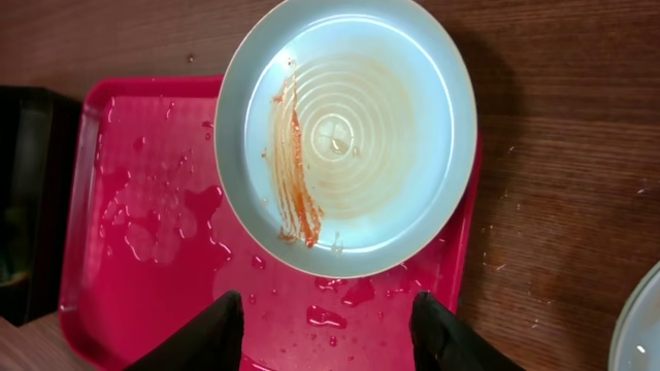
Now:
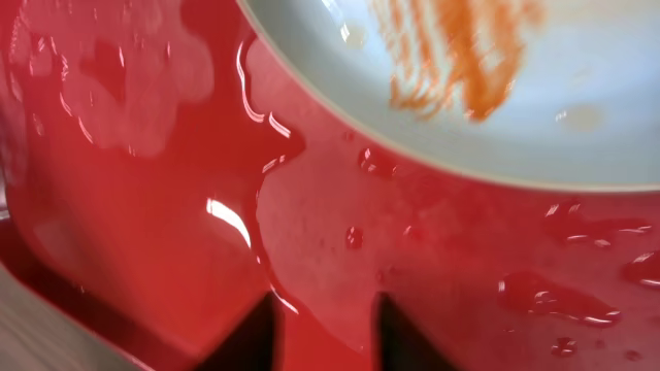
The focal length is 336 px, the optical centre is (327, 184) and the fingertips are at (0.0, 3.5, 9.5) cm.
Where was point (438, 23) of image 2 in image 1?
[295, 210]
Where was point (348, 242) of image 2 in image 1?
[250, 301]
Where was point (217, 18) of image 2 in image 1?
[200, 202]
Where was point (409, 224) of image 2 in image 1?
[273, 291]
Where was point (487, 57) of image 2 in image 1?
[310, 224]
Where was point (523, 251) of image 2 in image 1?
[310, 296]
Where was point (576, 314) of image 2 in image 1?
[333, 323]
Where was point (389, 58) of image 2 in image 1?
[280, 218]
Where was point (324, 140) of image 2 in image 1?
[240, 253]
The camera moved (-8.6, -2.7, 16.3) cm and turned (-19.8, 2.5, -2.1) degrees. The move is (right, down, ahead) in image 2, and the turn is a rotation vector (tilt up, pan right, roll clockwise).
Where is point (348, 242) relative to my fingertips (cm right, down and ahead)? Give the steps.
Match in image 1: (250, 301)
Lens distortion: small
Corrected for the turn = (250, 301) rotated by (19.8, -2.5, 2.1) degrees = (237, 178)
Shift in x = 237 - 348 = -111 px
Pixels from centre = 237 - 327 = -90 px
Depth = (focal length * move right - pixels from centre * move ahead) / shift = (336 * (-8.6) - (-90) * 16.3) / (-111) = (-2889.6 - (-1467)) / (-111) = -1422.6 / (-111) = 12.8 cm
Right of the camera = (x - centre x) * depth / focal length = (348 - 327) * 12.8 / 336 = 0.8 cm
Down from the camera = (y - centre y) * depth / focal length = (242 - 184) * 12.8 / 336 = 2.2 cm
Offset = (right, down, depth) - fingertips = (0.8, 2.2, 12.8) - (0.0, 3.5, 9.5) = (0.8, -1.3, 3.3) cm
Would the fingertips close on that exact spot? no
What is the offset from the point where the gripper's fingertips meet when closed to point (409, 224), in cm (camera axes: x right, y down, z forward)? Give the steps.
Match in image 1: (273, 291)
Lens distortion: small
Corrected for the turn = (273, 291) rotated by (19.8, -2.5, 2.1) degrees = (259, 170)
Shift in x = 259 - 409 = -150 px
Pixels from centre = 259 - 327 = -68 px
Depth = (focal length * move right - pixels from centre * move ahead) / shift = (336 * (-8.6) - (-68) * 16.3) / (-150) = (-2889.6 - (-1108.4)) / (-150) = -1781.2 / (-150) = 11.9 cm
Right of the camera = (x - centre x) * depth / focal length = (409 - 327) * 11.9 / 336 = 2.9 cm
Down from the camera = (y - centre y) * depth / focal length = (224 - 184) * 11.9 / 336 = 1.4 cm
Offset = (right, down, depth) - fingertips = (2.9, 1.4, 11.9) - (0.0, 3.5, 9.5) = (2.9, -2.1, 2.4) cm
Would the fingertips close on that exact spot? no
